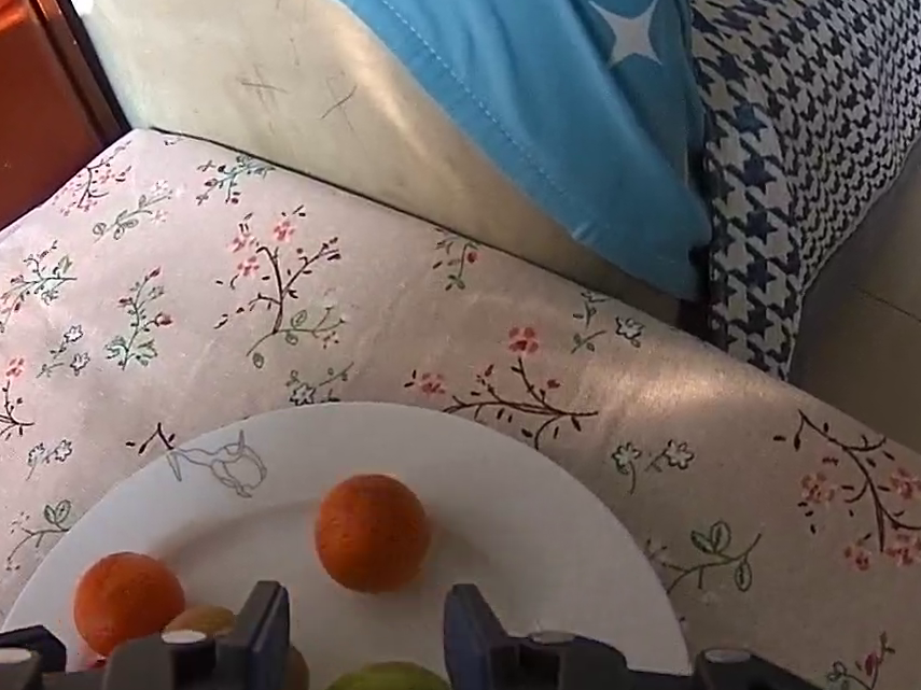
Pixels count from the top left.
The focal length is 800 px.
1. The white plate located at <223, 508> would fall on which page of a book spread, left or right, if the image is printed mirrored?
right
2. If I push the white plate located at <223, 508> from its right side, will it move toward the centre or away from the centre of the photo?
away from the centre
